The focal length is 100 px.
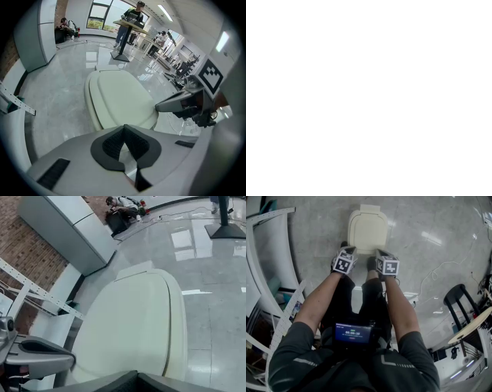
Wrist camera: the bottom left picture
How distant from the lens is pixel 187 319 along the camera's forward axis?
0.468m

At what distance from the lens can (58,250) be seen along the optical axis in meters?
1.421

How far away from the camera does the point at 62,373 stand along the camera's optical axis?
738 mm

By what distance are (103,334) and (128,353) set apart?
0.191 ft

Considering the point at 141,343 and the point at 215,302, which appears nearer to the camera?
the point at 141,343

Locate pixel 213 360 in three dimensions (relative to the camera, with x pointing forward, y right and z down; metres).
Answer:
(0.277, 0.394, 0.266)

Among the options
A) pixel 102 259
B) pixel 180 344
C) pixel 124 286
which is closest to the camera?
pixel 180 344

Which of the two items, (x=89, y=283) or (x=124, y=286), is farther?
(x=89, y=283)

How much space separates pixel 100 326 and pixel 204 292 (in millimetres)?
618

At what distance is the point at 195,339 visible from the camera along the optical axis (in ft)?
1.256

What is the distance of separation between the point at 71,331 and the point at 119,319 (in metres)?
1.184

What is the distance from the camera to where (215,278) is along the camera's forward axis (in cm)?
51.8

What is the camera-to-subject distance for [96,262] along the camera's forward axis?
1.488 meters

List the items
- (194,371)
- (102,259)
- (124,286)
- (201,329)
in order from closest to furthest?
(124,286)
(194,371)
(201,329)
(102,259)

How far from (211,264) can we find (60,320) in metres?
1.352

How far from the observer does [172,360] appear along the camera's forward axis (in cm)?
9.1

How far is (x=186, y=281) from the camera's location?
24.74 inches

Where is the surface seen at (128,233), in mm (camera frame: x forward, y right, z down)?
(2144, 92, -1300)

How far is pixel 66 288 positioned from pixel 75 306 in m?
0.374

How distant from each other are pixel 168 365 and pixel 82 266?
1746mm

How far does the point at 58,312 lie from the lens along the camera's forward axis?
1.289 metres

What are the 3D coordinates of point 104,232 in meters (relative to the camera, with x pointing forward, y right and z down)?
(1.500, -0.275, -0.916)

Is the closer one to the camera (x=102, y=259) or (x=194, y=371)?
(x=194, y=371)
